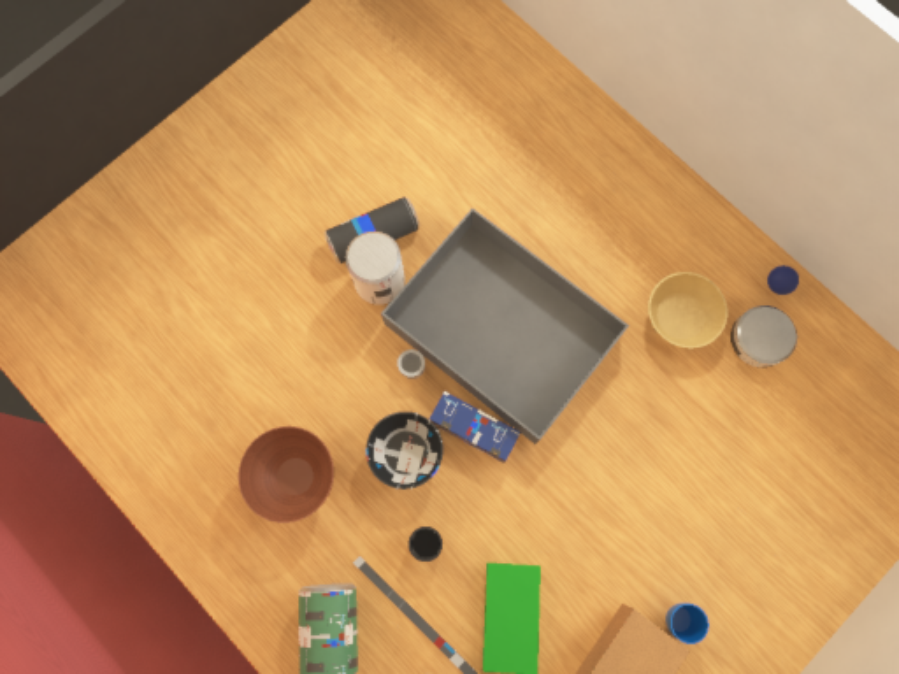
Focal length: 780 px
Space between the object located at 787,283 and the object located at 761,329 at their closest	26 millimetres
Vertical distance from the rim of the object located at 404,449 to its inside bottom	44 millimetres
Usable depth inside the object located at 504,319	56 millimetres
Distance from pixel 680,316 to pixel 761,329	110 millimetres
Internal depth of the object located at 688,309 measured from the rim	34 millimetres
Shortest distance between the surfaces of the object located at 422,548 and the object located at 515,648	63 millimetres
